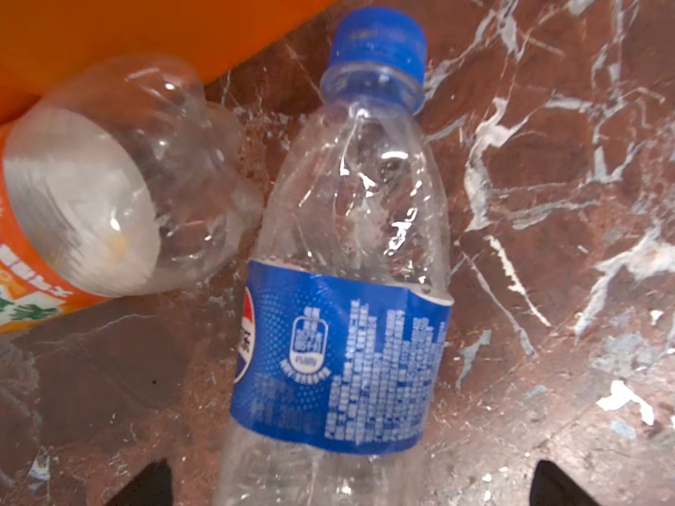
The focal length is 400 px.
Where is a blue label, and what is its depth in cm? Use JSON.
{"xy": [342, 344], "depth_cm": 10.3}
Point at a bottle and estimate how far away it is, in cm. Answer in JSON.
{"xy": [98, 202], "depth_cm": 10.4}
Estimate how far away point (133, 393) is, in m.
0.17
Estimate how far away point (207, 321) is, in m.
0.16
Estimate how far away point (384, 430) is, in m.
0.10
